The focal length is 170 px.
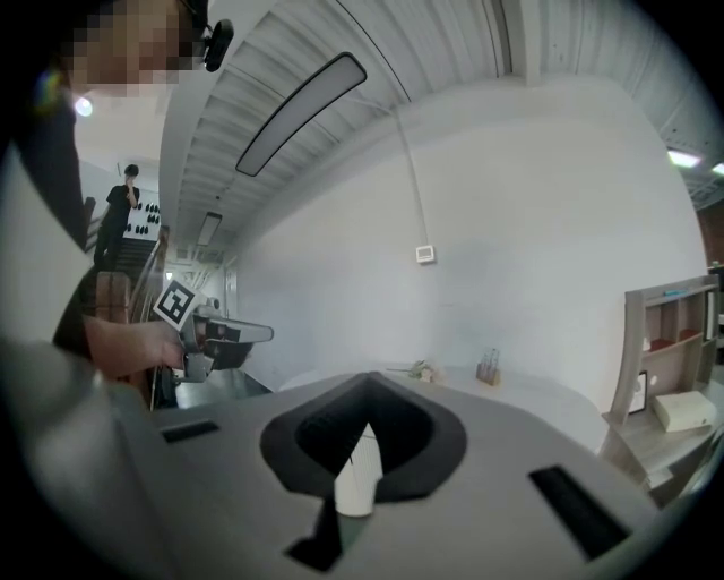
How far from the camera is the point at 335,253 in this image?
4.051ft

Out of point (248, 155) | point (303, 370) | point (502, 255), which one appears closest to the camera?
point (502, 255)

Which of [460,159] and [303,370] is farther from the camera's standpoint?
[303,370]

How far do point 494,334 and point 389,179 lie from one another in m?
1.081

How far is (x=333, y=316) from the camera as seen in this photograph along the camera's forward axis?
122.5 centimetres

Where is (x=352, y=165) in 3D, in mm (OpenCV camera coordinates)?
(-112, -983, 1191)

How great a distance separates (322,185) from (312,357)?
150.3 centimetres

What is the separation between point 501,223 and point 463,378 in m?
0.737

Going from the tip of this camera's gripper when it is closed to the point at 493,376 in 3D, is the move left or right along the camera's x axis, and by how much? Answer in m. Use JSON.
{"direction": "right", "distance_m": 0.502}

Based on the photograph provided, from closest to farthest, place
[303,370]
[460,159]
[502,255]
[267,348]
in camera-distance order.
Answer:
[502,255] < [460,159] < [303,370] < [267,348]

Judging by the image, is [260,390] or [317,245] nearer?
[317,245]

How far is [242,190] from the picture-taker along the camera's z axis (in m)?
1.773

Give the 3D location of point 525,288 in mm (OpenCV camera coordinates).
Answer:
(714, -4, 605)

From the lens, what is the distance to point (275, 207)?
1867 mm

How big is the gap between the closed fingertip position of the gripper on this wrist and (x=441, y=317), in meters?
0.813

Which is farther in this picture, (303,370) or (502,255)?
(303,370)

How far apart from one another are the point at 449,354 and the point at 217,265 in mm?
5056

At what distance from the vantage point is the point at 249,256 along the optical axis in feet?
7.370

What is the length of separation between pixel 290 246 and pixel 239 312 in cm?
180.2

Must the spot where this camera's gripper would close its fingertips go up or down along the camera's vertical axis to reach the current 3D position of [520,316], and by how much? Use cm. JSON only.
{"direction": "down", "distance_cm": 7.0}

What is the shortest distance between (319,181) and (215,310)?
1554 mm

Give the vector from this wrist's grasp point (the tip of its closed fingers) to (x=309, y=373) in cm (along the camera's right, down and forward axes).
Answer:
(-30.5, 40.7, 75.2)

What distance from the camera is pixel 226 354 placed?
9.23 inches

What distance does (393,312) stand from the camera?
3.170 ft

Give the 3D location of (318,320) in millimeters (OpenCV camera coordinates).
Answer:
(-378, 243, 1312)

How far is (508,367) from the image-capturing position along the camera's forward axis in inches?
24.43

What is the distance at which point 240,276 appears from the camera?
2.461m
